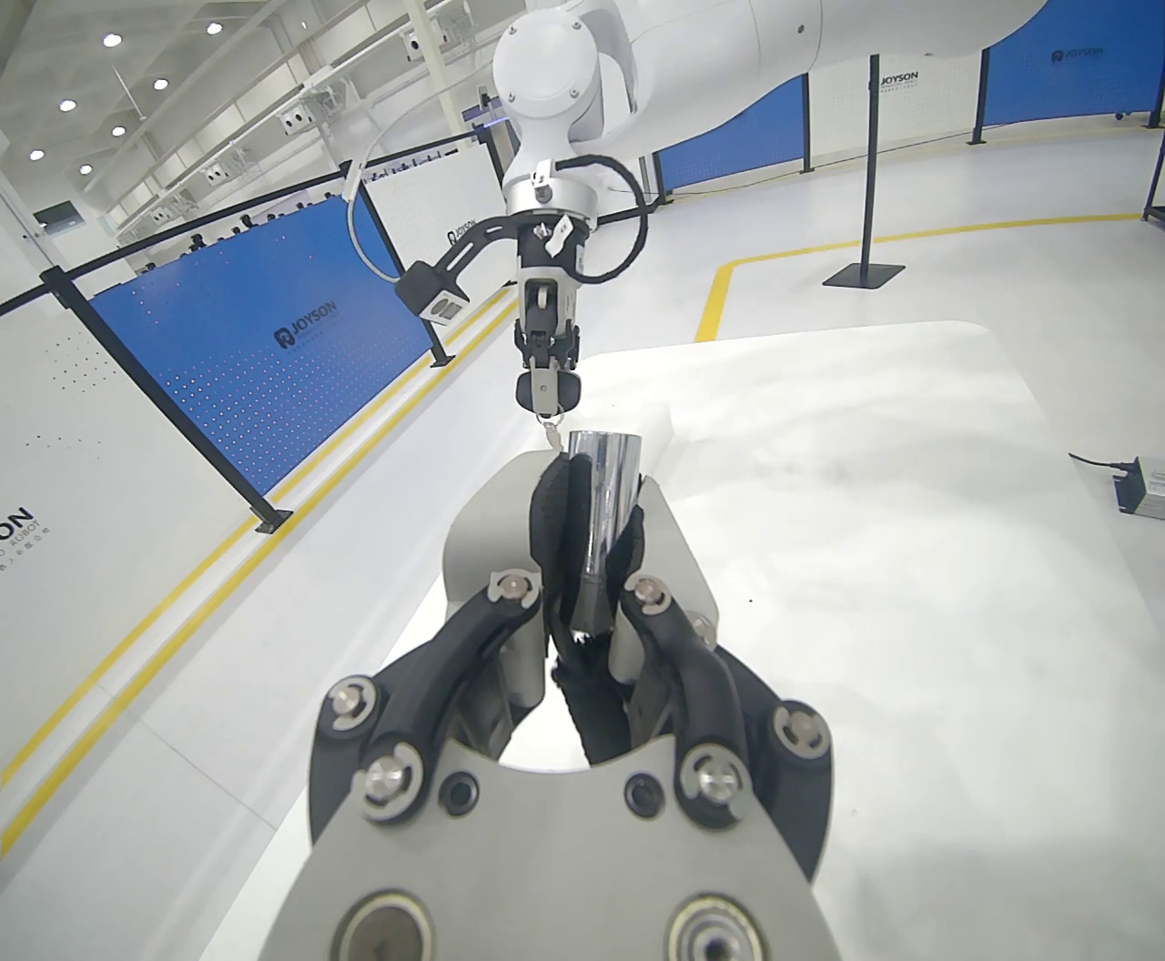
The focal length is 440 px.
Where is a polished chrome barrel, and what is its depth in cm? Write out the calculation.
Position in the image: (612, 455)
Edge pixels: (591, 634), (605, 432)
Size in pixels = √((605 - 591)² + (634 - 432)²) = 202 px
Actual size ≈ 5.2 cm
Distance from the camera = focal length · actual size / size in pixels = 440 · 5.2 / 202 = 11.3 cm
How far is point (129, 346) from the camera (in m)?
1.48
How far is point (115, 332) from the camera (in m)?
1.44
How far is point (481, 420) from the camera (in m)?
2.14
